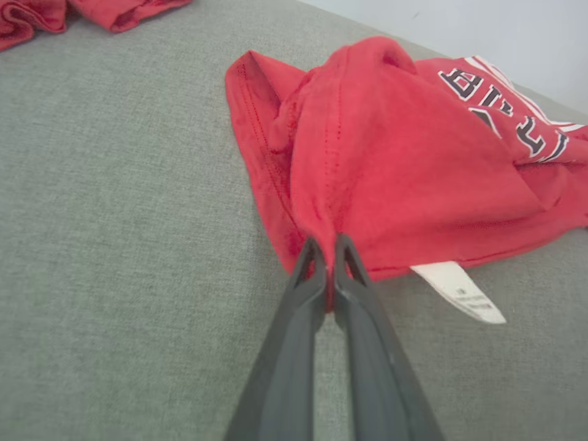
Distance of point (452, 185) from the lens? Round it. Roughly 15 centimetres from the viewpoint.
how far away is point (388, 196) from the camera in this shot
Round it. Approximately 13 centimetres.
From the camera, how far is point (54, 70)? Round it. Roughly 18 centimetres from the viewpoint.
What's the length of the vector from point (452, 185) to point (54, 70)? Round it. Close to 23 centimetres.
At what distance from the camera does point (149, 407) appear? Round it. I'd say 11 centimetres.
